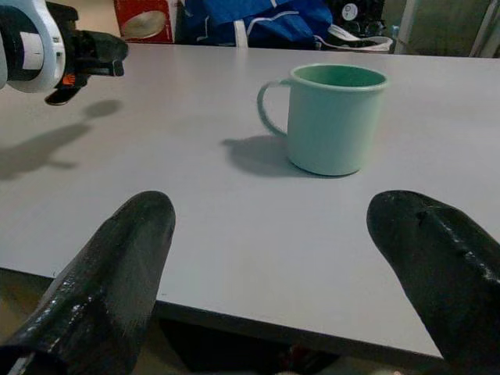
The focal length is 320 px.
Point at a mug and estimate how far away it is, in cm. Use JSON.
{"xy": [334, 116], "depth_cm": 24.6}
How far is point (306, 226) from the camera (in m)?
0.227
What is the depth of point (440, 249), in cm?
7.1
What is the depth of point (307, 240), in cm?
21.6
